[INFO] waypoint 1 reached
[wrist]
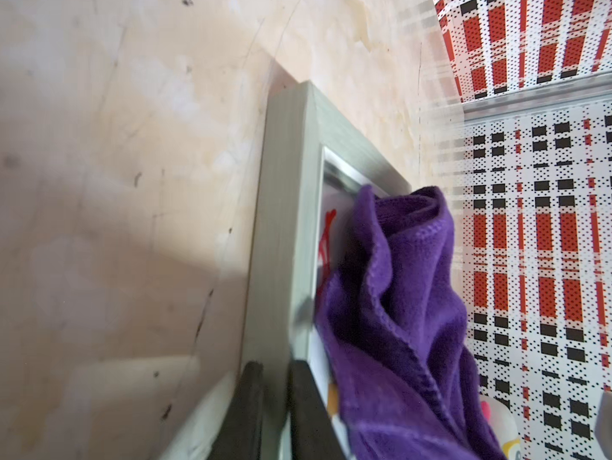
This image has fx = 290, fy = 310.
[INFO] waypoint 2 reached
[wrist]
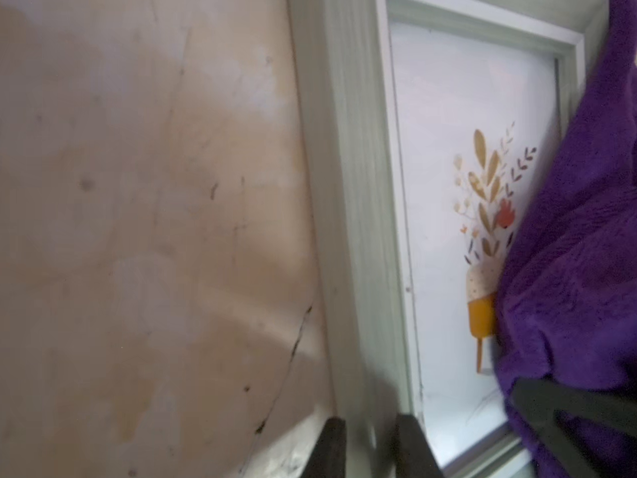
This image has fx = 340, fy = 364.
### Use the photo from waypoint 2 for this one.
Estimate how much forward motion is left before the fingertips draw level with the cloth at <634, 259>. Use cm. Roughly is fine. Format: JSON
{"answer_cm": 5}

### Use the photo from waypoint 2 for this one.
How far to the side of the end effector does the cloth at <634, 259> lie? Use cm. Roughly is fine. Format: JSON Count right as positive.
{"right_cm": 10}

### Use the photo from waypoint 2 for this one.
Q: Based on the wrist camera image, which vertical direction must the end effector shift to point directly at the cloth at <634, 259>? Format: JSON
{"answer": "up"}

